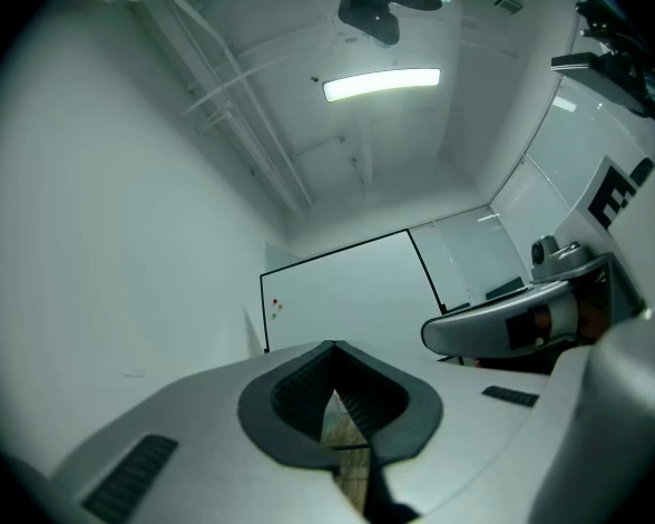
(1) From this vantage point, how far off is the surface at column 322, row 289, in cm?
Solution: 111.2 centimeters
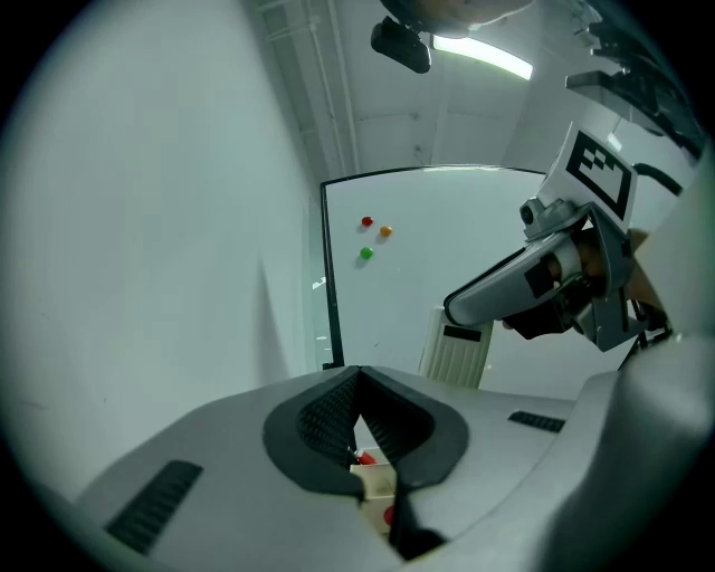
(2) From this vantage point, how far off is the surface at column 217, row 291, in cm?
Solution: 32.7 centimeters
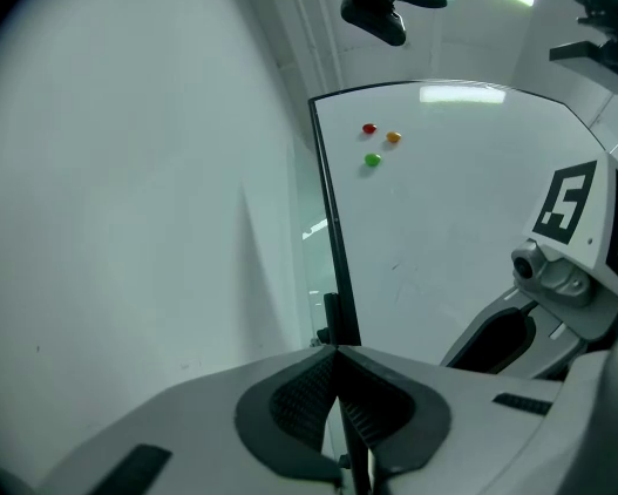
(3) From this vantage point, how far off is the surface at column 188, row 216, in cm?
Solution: 32.1 centimeters
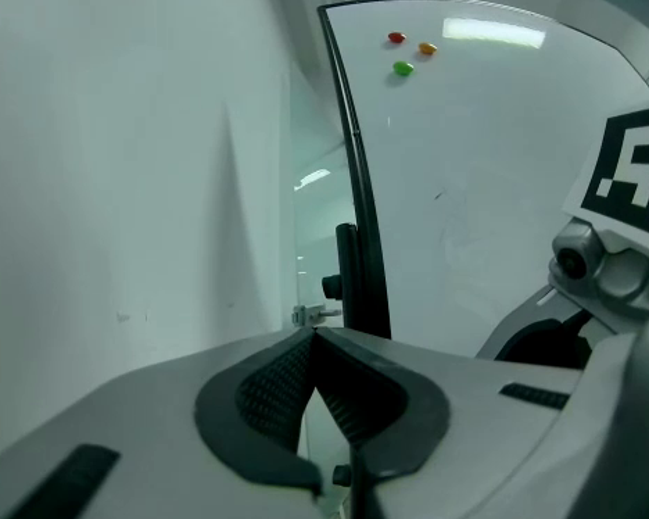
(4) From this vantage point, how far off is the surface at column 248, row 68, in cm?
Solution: 49.7 centimeters
